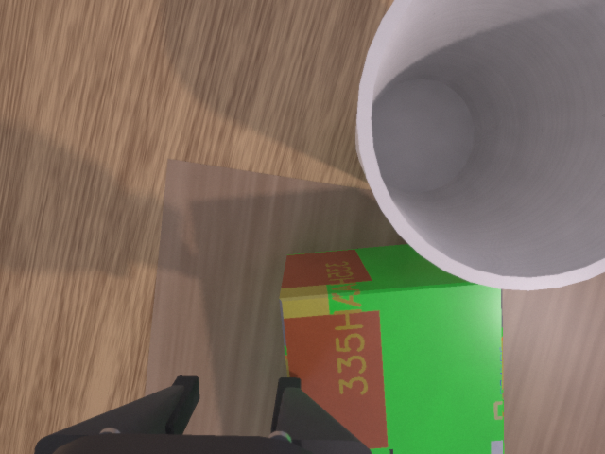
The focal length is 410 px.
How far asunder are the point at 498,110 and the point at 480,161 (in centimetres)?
2.1

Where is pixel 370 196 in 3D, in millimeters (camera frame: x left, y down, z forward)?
(-30, -14, 182)

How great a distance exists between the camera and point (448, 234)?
0.117 m

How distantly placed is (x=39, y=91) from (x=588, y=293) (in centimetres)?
26.3

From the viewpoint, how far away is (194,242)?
0.186 metres

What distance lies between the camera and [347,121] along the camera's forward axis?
0.581 feet

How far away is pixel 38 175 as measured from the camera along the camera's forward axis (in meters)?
0.182

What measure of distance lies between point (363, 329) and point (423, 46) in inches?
3.66

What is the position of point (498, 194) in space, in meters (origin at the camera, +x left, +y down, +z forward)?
(-0.068, -0.011, 0.141)

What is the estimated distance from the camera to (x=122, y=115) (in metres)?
0.177

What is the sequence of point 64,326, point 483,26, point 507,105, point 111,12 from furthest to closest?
point 64,326 > point 111,12 > point 507,105 > point 483,26

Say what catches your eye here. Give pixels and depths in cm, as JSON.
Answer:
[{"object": "cup", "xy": [491, 136], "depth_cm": 16.1}, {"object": "box", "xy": [396, 349], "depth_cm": 12.9}]

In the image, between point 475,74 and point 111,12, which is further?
point 111,12

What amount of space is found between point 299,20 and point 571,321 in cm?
18.5

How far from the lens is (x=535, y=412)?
199mm

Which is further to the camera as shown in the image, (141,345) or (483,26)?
(141,345)

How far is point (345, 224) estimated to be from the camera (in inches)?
7.24

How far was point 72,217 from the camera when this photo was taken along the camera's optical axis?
185mm
